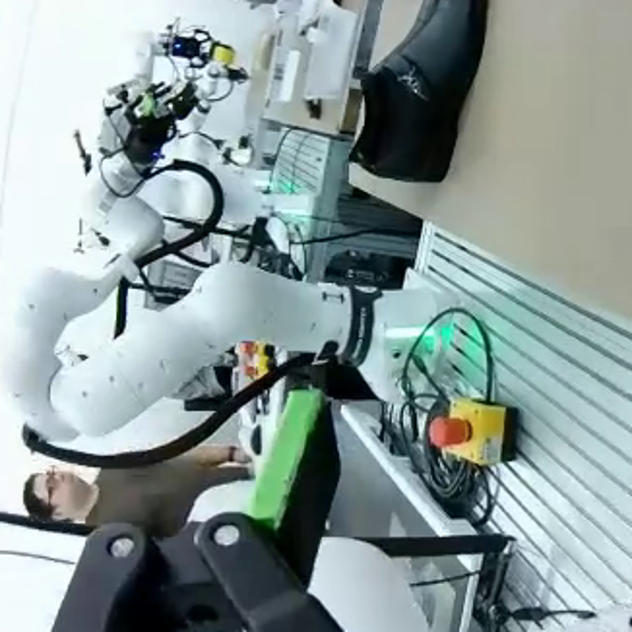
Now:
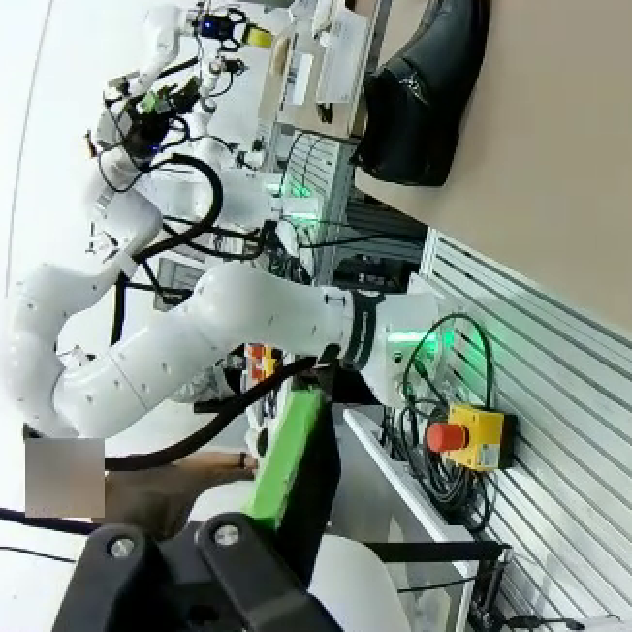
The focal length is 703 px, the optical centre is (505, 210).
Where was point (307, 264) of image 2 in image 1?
[298, 260]
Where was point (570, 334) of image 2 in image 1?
[572, 327]
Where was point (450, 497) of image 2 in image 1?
[452, 491]
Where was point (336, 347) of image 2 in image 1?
[334, 344]
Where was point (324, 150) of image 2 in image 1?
[314, 146]
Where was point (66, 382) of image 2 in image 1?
[63, 379]
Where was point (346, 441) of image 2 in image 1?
[345, 438]
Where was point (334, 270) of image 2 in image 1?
[326, 266]
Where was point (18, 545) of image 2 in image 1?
[21, 549]
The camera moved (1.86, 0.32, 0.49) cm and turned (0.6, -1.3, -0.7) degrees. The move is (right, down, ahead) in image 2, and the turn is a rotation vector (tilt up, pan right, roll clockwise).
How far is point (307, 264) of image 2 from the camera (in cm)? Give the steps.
Match in image 1: (298, 260)
Lens distortion: too large to triangulate
Depth by eye ≈ 205.9 cm
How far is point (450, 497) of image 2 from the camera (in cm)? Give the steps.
Match in image 1: (452, 491)
Lens distortion: too large to triangulate
Depth by eye ≈ 96.0 cm
